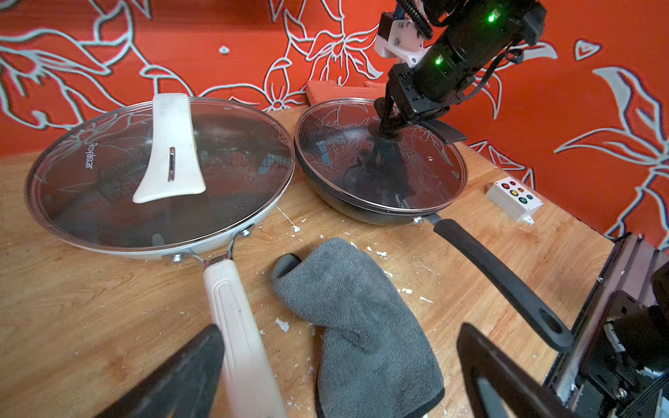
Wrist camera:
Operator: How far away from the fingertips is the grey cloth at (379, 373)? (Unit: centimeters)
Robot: 21.2 cm
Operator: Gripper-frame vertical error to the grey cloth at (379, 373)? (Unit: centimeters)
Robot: 18.7 cm down
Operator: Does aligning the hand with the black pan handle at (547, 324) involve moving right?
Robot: yep
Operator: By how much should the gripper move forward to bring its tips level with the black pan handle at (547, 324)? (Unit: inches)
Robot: 3.5 in
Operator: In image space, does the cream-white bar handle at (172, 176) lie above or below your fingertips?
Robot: above
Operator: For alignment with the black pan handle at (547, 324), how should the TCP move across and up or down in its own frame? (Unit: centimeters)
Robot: 20.1 cm to the right, 11.2 cm down
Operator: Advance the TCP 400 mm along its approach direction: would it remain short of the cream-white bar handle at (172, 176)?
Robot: nope
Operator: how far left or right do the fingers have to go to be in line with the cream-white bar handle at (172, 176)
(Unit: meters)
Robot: 0.161 m to the left
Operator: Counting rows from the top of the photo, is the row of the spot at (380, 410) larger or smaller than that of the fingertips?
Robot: larger
